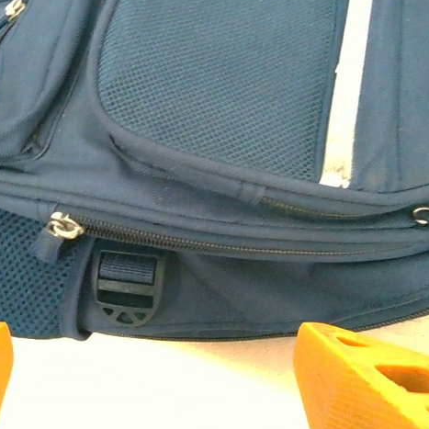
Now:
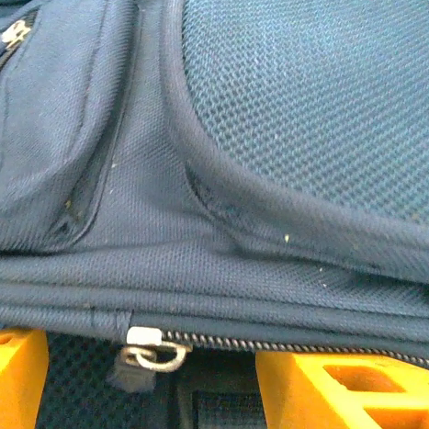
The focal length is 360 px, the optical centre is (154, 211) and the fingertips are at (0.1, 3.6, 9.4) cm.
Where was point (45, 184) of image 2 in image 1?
[17, 125]
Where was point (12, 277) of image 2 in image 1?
out of view
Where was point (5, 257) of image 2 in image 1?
out of view
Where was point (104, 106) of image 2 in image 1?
[57, 78]
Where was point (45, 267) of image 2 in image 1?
[16, 174]
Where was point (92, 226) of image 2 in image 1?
[47, 150]
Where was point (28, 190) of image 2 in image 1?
[8, 128]
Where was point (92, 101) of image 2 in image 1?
[50, 74]
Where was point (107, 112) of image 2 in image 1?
[59, 82]
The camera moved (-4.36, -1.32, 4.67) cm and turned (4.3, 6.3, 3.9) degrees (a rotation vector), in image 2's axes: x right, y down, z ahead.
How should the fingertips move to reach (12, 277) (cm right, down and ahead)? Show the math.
Match in image 1: out of view, so can't triangulate
Depth ≈ 7.6 cm
Right of the camera = (x - centre x) * depth / focal length = (12 - 154) * 7.6 / 360 = -3.0 cm
Down from the camera = (y - centre y) * depth / focal length = (277 - 211) * 7.6 / 360 = 1.4 cm
From the fingertips = (right, down, depth) - fingertips = (-3.0, 1.4, 7.6) - (0.1, 3.6, 9.4) = (-3.1, -2.2, -1.8) cm
Is that point where the fingertips would close? no
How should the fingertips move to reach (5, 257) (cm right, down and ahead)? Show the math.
Match in image 1: out of view, so can't triangulate
Depth ≈ 7.9 cm
Right of the camera = (x - centre x) * depth / focal length = (5 - 154) * 7.9 / 360 = -3.3 cm
Down from the camera = (y - centre y) * depth / focal length = (257 - 211) * 7.9 / 360 = 1.0 cm
From the fingertips = (right, down, depth) - fingertips = (-3.3, 1.0, 7.9) - (0.1, 3.6, 9.4) = (-3.4, -2.6, -1.5) cm
Is that point where the fingertips would close? no
